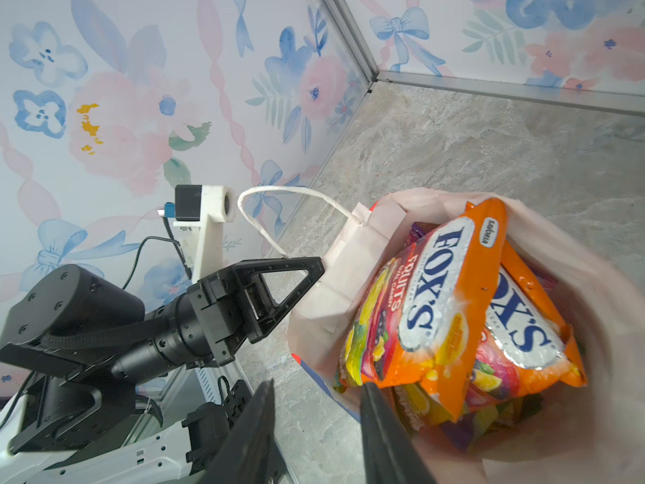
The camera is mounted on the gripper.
So how far away from us is the point at (524,57) in this picture?
=> 43.7 cm, roughly.
The point at (623,35) further away than the point at (207,91)? Answer yes or no.
=> No
Of the point at (19,293) and the point at (386,83), is the latter farther from the camera? Answer yes or no.
=> Yes
Let me check the distance from the point at (386,83) to the point at (65,235).
=> Just about 70.9 cm.
Could you estimate how far the point at (65,235) is from the camera?
=> Looks like 46.2 cm.
If I'm looking through this camera, how far away is the point at (160,54)?
=> Somewhere near 44.2 cm.
